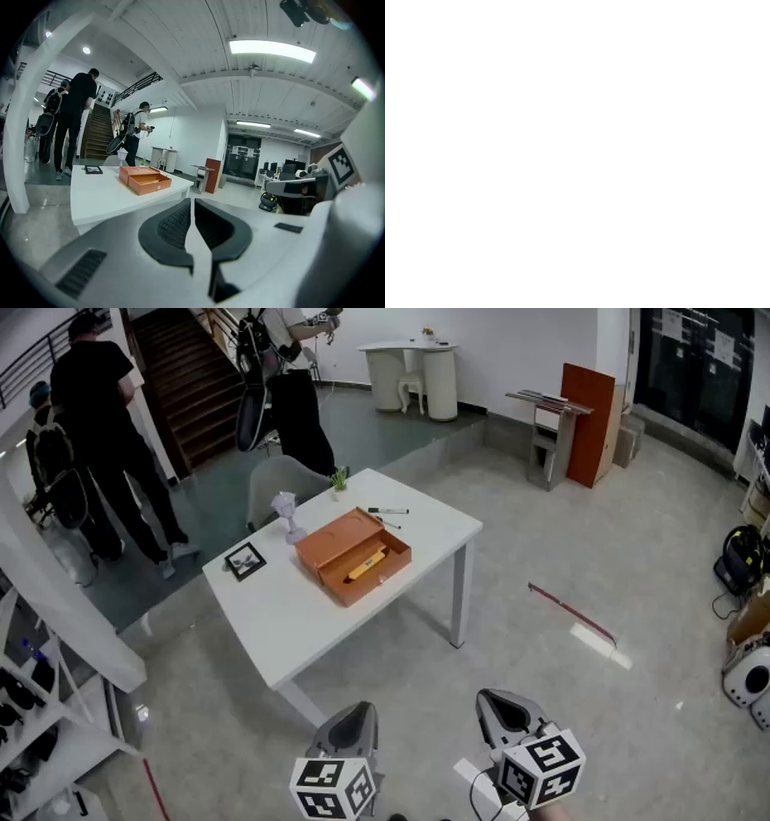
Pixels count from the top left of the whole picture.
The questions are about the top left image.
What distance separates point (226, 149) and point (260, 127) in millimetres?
2183

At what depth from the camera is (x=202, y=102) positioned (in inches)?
117.95

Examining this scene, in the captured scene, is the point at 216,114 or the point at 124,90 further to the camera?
the point at 124,90

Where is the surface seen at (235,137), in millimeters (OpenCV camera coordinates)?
(2553, -933, 4950)

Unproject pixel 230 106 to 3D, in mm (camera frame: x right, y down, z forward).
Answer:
(1352, -1688, 2844)

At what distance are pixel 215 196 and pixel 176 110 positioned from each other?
3611 mm

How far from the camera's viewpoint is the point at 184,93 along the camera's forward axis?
91.48 inches

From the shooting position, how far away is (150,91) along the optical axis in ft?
8.63

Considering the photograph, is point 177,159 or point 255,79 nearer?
point 255,79

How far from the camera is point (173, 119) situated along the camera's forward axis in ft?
11.99

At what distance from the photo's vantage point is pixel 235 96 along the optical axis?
2.27 m

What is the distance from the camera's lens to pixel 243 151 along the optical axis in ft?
15.60

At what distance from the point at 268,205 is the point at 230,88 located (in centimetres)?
317.8

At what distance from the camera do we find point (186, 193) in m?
0.79

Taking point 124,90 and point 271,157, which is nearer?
point 271,157

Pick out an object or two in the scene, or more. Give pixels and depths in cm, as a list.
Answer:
- box (144, 178): 55.7 cm

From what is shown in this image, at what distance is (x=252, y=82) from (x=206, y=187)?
3.12 m

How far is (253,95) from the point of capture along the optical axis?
1991 millimetres
